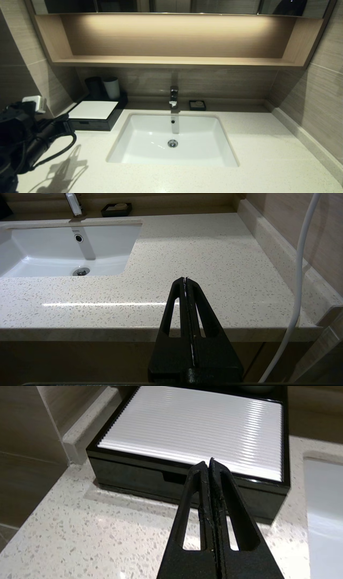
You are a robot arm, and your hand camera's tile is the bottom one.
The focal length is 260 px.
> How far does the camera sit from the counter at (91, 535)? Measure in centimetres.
Roughly 28.8 centimetres.
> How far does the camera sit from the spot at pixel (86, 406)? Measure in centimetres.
Roughly 37.0 centimetres.
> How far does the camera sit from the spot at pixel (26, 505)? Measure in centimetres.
Roughly 50.3 centimetres.
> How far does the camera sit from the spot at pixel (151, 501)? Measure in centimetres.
Roughly 31.7 centimetres.
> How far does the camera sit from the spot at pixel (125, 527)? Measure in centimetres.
Roughly 29.3 centimetres.
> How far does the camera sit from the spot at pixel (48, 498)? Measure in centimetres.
Roughly 32.5 centimetres.
